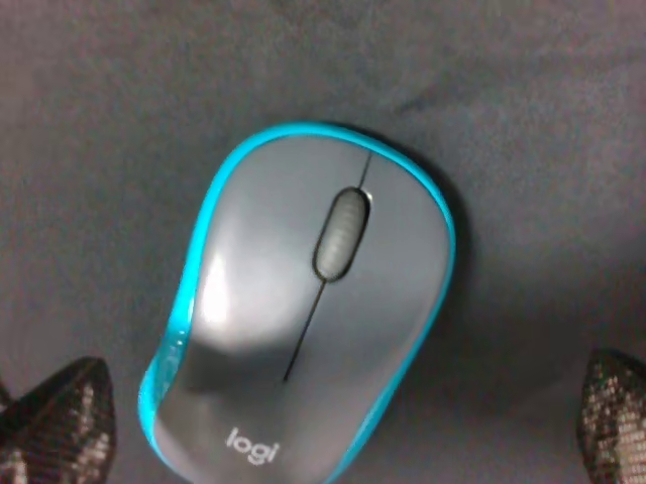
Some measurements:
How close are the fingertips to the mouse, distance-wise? 27 millimetres.
